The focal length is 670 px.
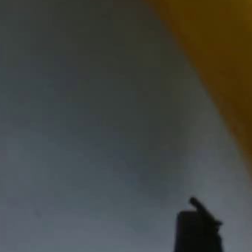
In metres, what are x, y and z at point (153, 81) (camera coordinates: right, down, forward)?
(0.005, -0.008, 0.127)

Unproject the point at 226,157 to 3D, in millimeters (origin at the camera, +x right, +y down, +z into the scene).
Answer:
(19, 6, 130)

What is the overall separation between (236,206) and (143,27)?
0.04 metres

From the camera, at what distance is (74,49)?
0.411 feet

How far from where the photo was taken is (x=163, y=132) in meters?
0.13

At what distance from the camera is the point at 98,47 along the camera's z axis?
12.5cm

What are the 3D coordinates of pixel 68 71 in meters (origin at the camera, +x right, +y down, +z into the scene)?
(-0.011, -0.010, 0.126)

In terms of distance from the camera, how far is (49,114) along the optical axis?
128 mm

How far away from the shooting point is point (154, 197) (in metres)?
0.13

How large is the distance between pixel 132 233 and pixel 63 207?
1.4 cm

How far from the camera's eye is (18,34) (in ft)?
0.41

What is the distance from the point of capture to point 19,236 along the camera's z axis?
13.3cm

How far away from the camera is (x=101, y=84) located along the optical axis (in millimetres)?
127

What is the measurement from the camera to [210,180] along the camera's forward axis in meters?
0.13
